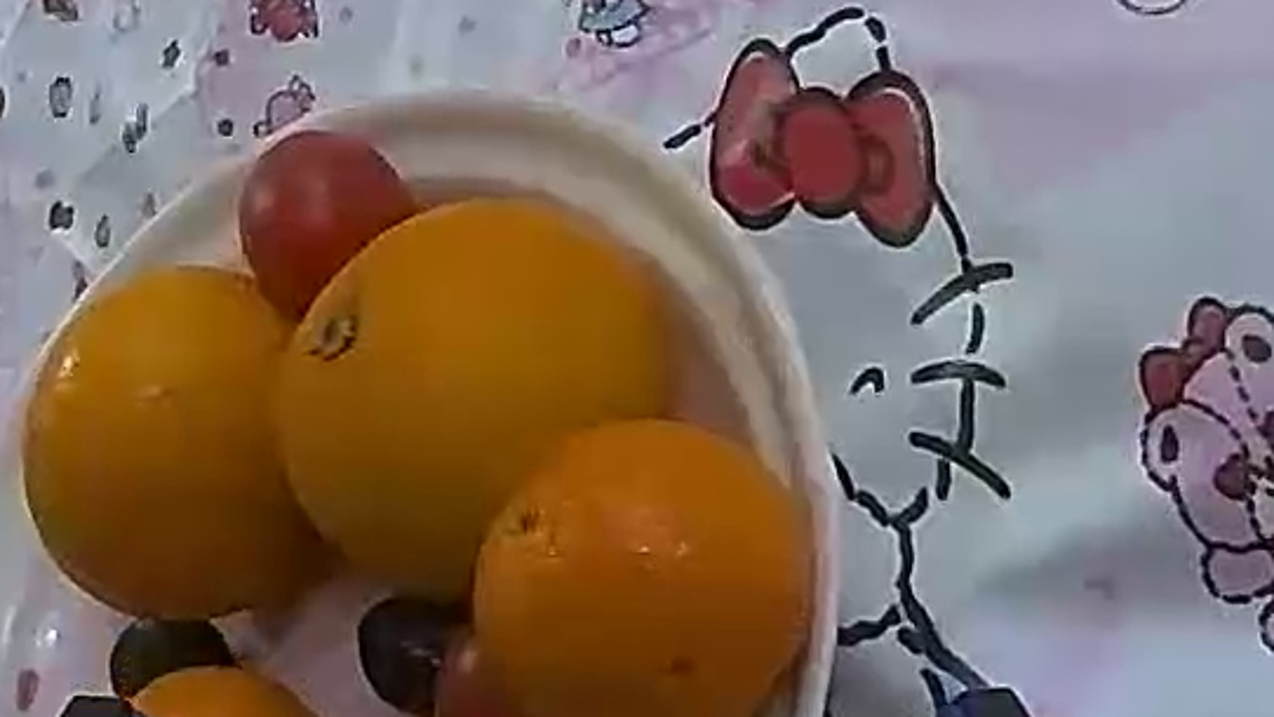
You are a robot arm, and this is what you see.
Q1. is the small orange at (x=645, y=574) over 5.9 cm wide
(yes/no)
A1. No.

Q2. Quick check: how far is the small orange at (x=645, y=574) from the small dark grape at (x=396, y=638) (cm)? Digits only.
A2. 7.2

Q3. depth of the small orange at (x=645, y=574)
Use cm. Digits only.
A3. 16.9

